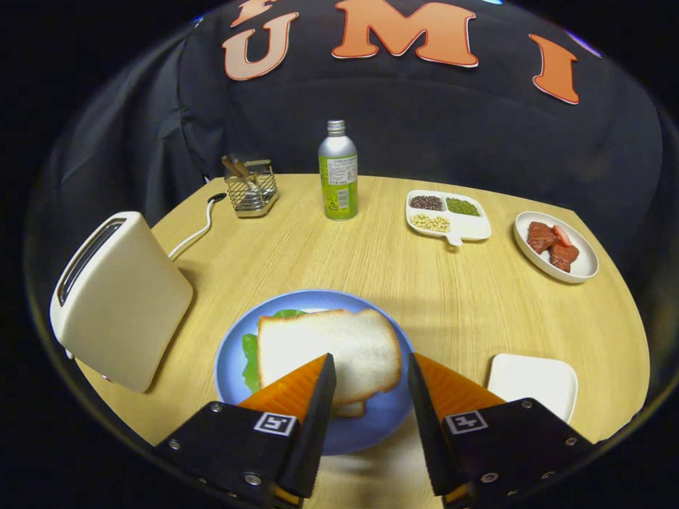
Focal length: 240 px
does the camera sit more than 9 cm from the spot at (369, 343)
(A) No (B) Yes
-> B
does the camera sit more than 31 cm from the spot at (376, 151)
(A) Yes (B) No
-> A
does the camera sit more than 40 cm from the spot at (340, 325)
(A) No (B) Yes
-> A
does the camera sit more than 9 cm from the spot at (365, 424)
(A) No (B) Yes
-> B
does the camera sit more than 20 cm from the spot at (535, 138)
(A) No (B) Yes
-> B
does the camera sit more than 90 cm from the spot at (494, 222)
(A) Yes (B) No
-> B
